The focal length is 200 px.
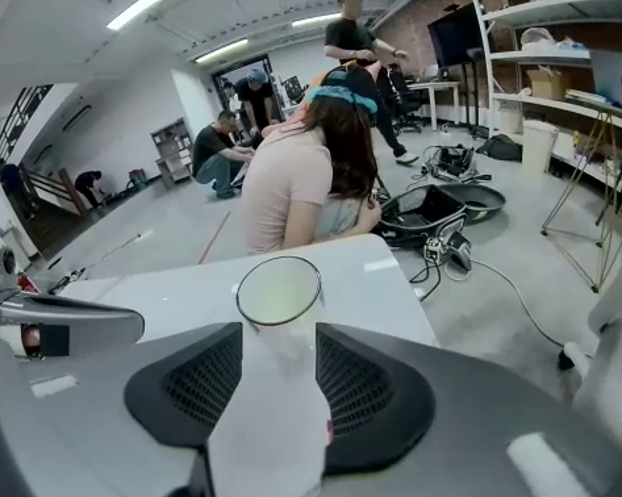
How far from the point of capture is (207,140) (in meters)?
1.590

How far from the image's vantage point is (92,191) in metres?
3.010

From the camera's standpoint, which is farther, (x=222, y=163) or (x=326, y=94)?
(x=222, y=163)

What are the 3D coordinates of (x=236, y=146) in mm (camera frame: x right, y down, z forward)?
(-806, -1123, 1908)

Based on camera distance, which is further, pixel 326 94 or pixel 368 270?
pixel 326 94

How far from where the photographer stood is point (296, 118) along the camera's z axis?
1.251 m

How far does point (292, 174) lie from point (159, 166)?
4279 millimetres

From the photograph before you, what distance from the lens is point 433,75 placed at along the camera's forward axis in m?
2.371

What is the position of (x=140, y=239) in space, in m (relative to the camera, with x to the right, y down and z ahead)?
(-1.768, -0.049, 1.621)

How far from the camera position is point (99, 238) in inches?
73.36

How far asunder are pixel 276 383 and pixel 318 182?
1.414 feet

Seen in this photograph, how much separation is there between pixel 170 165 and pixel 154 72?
6.488 ft

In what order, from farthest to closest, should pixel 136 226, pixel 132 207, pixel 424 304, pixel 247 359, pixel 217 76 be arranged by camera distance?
pixel 217 76
pixel 132 207
pixel 136 226
pixel 424 304
pixel 247 359

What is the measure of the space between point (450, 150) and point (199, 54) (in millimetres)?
5041

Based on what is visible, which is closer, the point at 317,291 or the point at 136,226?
the point at 317,291

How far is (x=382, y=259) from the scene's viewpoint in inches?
11.88

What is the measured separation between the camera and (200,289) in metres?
0.317

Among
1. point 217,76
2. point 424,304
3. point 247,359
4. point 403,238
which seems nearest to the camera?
point 247,359

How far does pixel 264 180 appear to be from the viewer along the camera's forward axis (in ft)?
1.680

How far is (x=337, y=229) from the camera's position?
63.3cm

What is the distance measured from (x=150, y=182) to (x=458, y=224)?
5.070 meters

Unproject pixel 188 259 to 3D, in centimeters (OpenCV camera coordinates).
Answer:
(-80.9, 9.1, 117.7)

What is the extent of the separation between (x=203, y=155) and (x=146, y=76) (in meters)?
3.171
